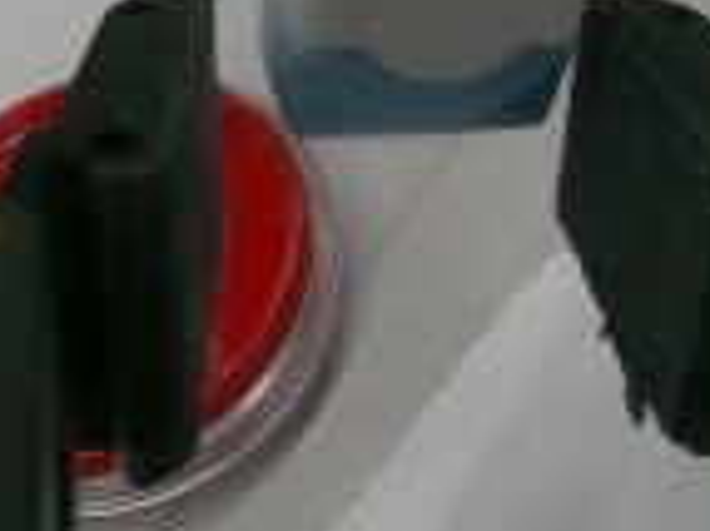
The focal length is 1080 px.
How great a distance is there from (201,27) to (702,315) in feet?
0.176

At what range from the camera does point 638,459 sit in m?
0.159

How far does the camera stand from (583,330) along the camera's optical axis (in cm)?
17.0

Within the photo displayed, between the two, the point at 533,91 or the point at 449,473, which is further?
the point at 449,473

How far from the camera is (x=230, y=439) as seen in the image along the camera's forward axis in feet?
0.549

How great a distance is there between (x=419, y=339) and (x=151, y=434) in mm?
94

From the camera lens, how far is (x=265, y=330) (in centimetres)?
16.4

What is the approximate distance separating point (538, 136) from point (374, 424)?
0.060 meters

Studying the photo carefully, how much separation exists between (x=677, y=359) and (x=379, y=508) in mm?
82

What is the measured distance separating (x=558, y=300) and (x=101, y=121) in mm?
104

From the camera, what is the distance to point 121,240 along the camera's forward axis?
8.0 centimetres

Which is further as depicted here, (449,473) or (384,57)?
(449,473)

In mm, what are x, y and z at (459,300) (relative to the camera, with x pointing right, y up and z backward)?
(17, -5, -177)

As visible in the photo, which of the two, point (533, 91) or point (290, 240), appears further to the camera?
point (290, 240)

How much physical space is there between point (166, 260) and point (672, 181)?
4.1cm

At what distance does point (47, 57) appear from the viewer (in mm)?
222

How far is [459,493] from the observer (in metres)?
0.161

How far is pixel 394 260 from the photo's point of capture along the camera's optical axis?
0.183 m

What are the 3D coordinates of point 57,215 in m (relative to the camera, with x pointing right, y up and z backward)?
(-0.023, 0.004, -0.081)

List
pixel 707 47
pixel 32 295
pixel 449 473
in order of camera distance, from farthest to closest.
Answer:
pixel 449 473
pixel 707 47
pixel 32 295

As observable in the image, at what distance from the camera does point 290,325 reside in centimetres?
16.7

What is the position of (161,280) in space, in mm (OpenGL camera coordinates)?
(-15, -1, -82)

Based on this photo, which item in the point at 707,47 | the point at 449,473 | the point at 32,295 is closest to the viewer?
the point at 32,295
